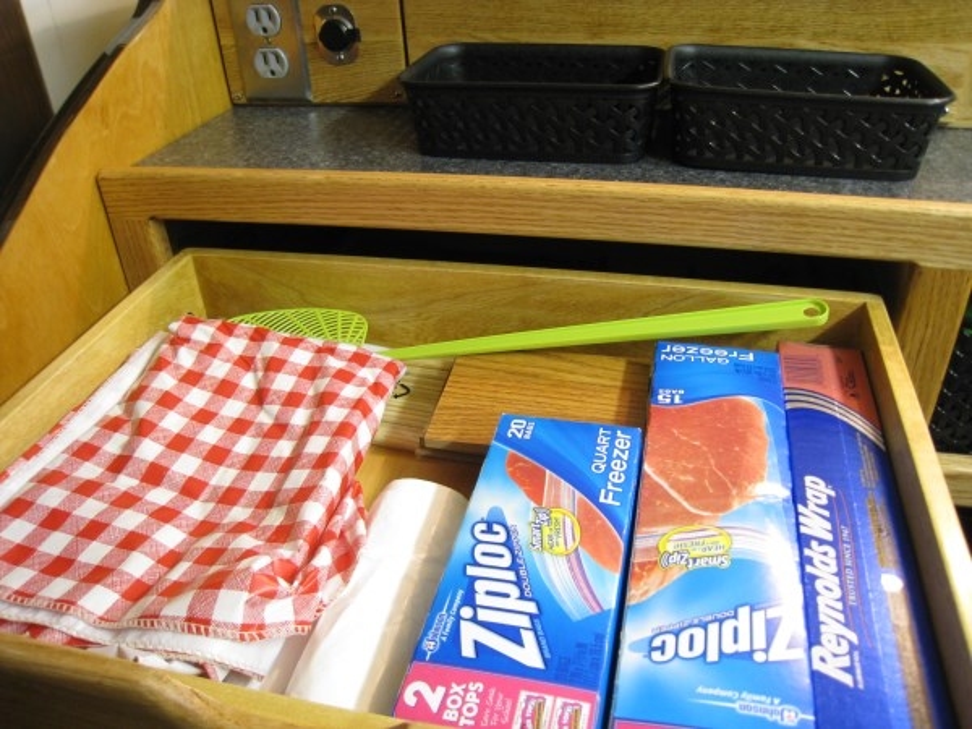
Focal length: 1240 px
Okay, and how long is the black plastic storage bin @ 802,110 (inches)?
about 8.2 in

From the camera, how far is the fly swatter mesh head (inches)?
about 42.2 in

